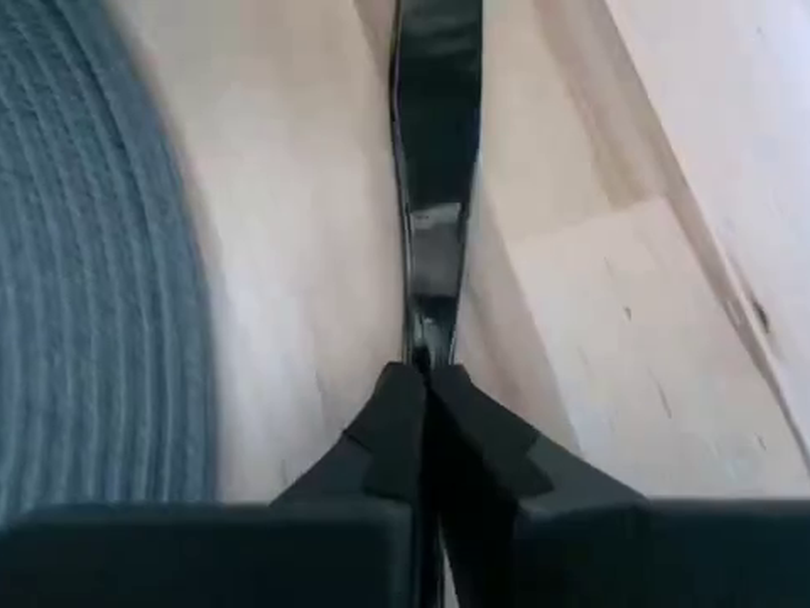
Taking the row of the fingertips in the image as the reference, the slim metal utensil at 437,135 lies above it.
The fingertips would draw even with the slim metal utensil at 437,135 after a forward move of 2.2 cm.
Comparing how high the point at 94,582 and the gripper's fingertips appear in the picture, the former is lower.
